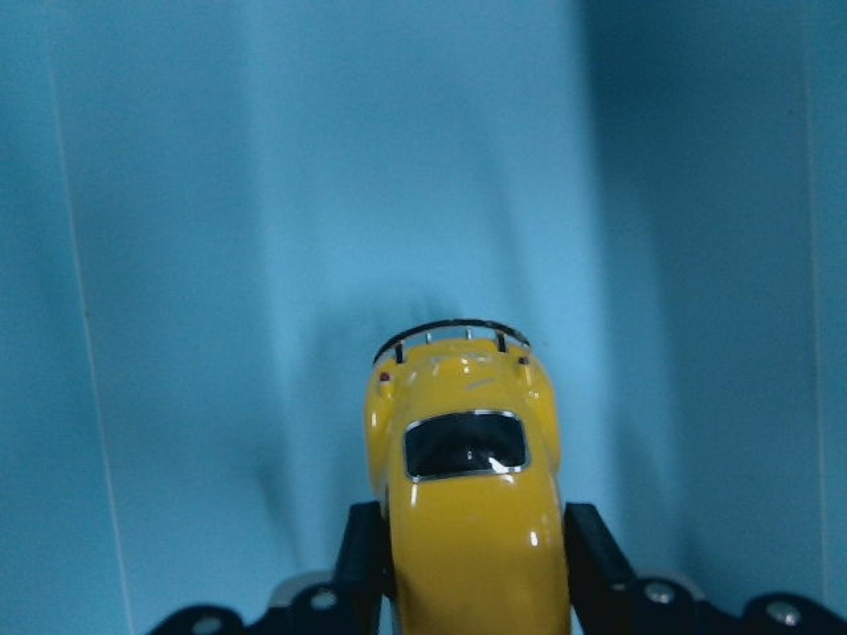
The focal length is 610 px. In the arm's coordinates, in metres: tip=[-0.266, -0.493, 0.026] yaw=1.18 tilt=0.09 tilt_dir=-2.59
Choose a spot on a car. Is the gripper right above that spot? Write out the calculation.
Car: pixel (459, 400)
Where the gripper would land: (472, 543)
Gap right in the image ≈ -0.002 m
Gap up in the image ≈ 0.041 m
Image right, in the arm's axes = (cos(yaw), sin(yaw)) = (cos(1.18), sin(1.18)) = (0.381, 0.925)
Image up, in the arm's axes = (-sin(yaw), cos(yaw)) = (-0.925, 0.381)
Move = gap right × image right + gap up × image up = -0.002 × (0.381, 0.925) + 0.041 × (-0.925, 0.381) = (-0.039, 0.014) m
Target = tip + move = (-0.266, -0.493) + (-0.039, 0.014) = (-0.305, -0.479) m
Distance to move = √((-0.039)² + 0.014²) = 0.041 m
Lined up (within 0.02 m)? 0.041 ≥ 0.02, so no
